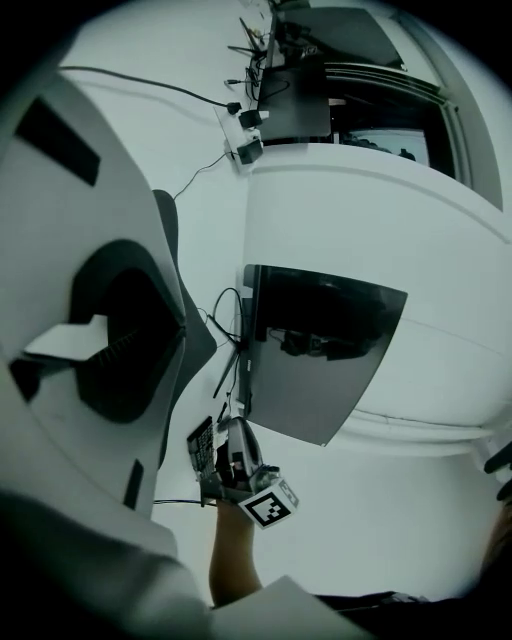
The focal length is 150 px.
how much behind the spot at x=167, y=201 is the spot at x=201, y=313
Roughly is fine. approx. 18 centimeters
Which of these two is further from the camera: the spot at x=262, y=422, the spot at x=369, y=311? the spot at x=262, y=422
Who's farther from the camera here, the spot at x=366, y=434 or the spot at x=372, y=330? the spot at x=366, y=434
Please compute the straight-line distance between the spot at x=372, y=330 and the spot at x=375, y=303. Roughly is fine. approx. 6 centimeters
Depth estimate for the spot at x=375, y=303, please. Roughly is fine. approx. 29 centimeters
